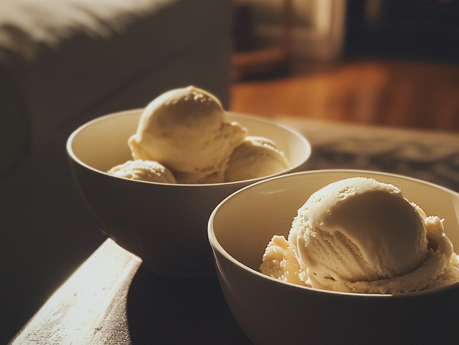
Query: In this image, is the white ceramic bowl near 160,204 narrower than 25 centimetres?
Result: Yes.
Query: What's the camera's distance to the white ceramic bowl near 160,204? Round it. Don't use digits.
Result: Fifty-two centimetres.
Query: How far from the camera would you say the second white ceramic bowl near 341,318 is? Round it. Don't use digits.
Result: Forty-two centimetres.
